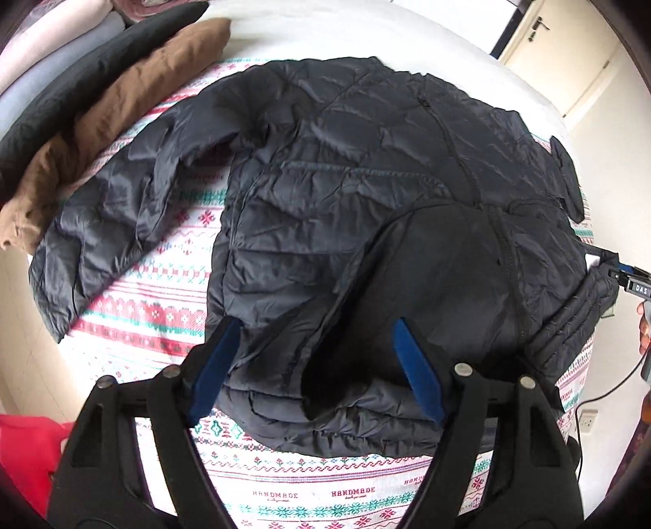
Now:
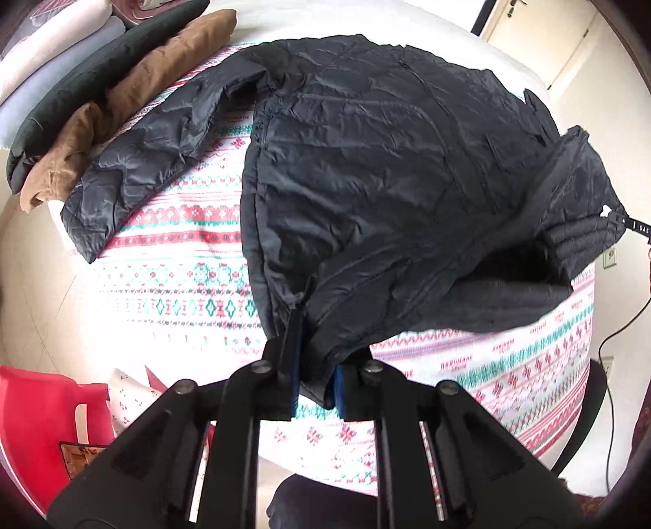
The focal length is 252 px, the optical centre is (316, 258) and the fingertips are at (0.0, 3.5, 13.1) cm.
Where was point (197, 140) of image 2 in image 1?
[154, 222]
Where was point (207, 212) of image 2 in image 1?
[168, 314]
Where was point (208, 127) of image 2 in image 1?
[166, 203]
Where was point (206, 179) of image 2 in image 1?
[167, 267]
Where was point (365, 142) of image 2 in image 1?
[363, 243]
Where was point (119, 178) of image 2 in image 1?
[77, 252]
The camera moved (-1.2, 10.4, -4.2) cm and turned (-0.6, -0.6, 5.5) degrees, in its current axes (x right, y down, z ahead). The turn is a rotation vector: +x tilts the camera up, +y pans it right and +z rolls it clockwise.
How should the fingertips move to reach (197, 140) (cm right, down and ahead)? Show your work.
Same point in image 1: (154, 222)
Lens distortion: too large to triangulate
Estimated depth ≈ 22.8 cm
Right of the camera ≈ -12.8 cm
Down from the camera ≈ -12.6 cm
From the fingertips = (right, down, depth) − fingertips = (-12.8, -12.6, 22.8) − (0.0, 3.5, 13.1) = (-12.8, -16.1, 9.7) cm
Between the fingers? no
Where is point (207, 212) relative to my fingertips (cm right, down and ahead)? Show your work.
Same point in image 1: (168, 314)
Lens distortion: too large to triangulate
Estimated depth ≈ 22.9 cm
Right of the camera ≈ -10.7 cm
Down from the camera ≈ -4.5 cm
From the fingertips = (right, down, depth) − fingertips = (-10.7, -4.5, 22.9) − (0.0, 3.5, 13.1) = (-10.7, -8.0, 9.8) cm
Between the fingers? no
